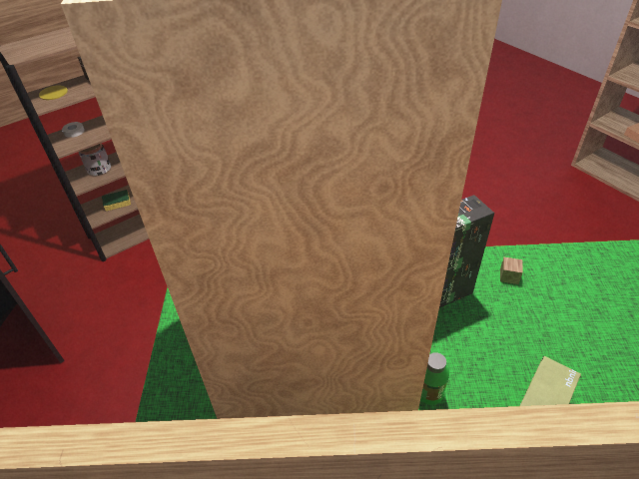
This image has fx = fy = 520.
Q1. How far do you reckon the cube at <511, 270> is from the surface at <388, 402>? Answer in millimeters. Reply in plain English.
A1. The segment joining the cube at <511, 270> and the surface at <388, 402> has a length of 425 mm.

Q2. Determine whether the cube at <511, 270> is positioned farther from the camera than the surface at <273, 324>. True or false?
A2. True

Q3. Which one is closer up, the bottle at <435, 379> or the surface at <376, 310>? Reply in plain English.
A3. Depth-wise, of the bottle at <435, 379> and the surface at <376, 310>, the nearer is the surface at <376, 310>.

